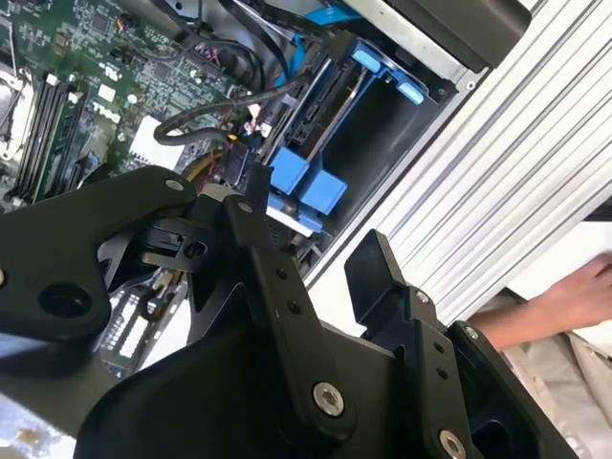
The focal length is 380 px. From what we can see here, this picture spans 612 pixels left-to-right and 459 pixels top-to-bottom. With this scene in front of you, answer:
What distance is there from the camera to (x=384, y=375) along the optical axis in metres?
0.090

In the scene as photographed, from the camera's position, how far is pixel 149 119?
0.363m

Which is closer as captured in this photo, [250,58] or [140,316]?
[250,58]

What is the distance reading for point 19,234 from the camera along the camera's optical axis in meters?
0.068

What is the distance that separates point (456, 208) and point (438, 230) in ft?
0.107

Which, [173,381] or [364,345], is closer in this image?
[173,381]

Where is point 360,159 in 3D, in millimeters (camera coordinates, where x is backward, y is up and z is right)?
(-300, 54, 45)

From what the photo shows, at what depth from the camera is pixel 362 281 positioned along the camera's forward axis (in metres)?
0.146

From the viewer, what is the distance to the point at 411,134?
24.2 centimetres

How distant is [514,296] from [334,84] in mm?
592

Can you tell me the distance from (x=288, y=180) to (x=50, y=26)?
0.270m

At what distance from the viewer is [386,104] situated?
0.999 ft

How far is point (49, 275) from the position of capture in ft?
0.212

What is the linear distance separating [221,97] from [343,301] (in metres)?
0.294

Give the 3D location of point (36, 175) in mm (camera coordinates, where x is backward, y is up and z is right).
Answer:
(-384, 54, -275)

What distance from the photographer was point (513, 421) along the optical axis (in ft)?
0.300

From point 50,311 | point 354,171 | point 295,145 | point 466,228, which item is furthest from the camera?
point 466,228

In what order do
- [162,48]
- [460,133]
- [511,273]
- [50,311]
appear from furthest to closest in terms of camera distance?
[511,273] → [460,133] → [162,48] → [50,311]

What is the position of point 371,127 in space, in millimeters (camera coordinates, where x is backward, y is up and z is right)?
(-312, 82, 55)

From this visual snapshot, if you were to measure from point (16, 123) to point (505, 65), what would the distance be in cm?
47.2

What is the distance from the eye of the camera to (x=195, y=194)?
0.108 meters

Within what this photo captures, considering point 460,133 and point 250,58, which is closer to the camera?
point 250,58

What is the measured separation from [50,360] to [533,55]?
1.353ft
